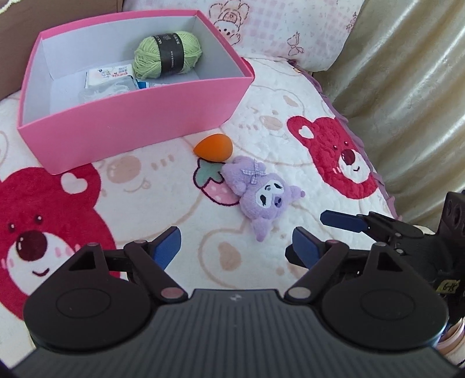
If the pink box at (66, 134) were picked up and set down at the purple plush toy at (265, 196), it would have traveled across the image to the right.
toward the pink patterned pillow at (307, 32), the camera-relative depth direction for the pink box at (66, 134): farther
The horizontal direction the pink patterned pillow at (307, 32) must move in the image to reach the pink box at (66, 134) is left.
Toward the pink patterned pillow at (307, 32), the orange egg-shaped toy at (215, 149) needs a camera-frame move of 217 millimetres right, 345 millimetres up and 160 millimetres forward.
